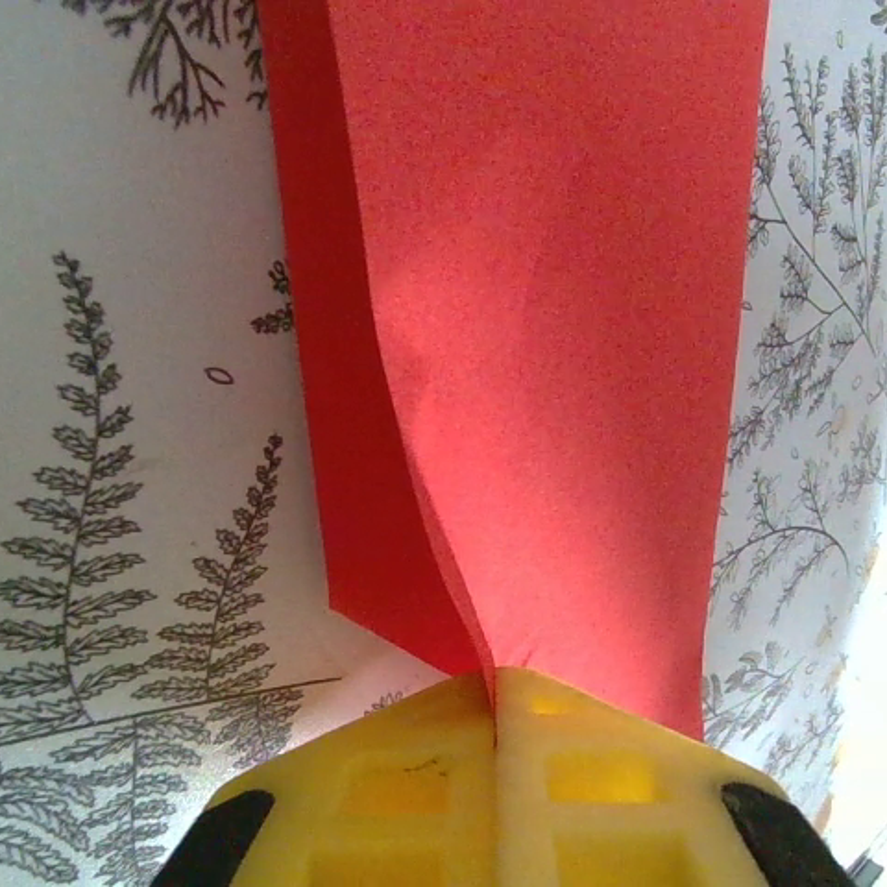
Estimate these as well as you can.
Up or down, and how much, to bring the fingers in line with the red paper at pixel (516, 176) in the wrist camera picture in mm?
Up 62 millimetres.
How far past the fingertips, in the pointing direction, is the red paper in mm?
About 32 millimetres.
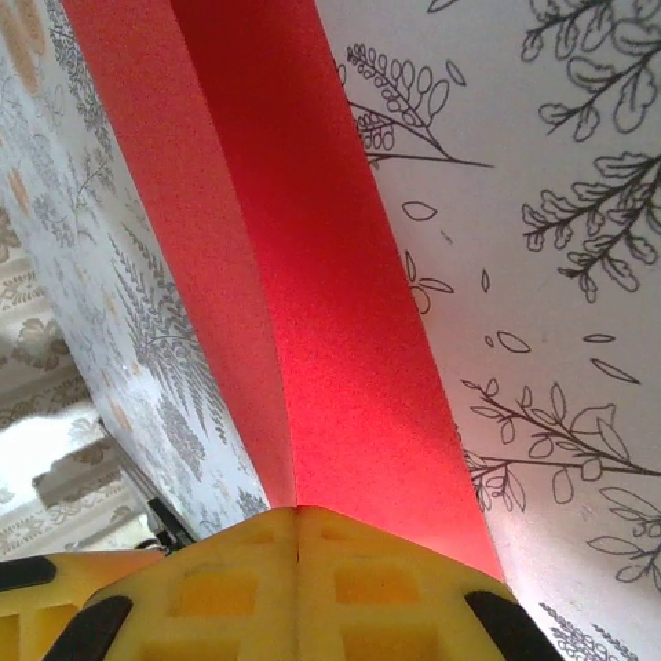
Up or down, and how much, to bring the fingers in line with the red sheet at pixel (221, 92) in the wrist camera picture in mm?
Up 70 millimetres.
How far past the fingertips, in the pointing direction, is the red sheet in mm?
About 27 millimetres.
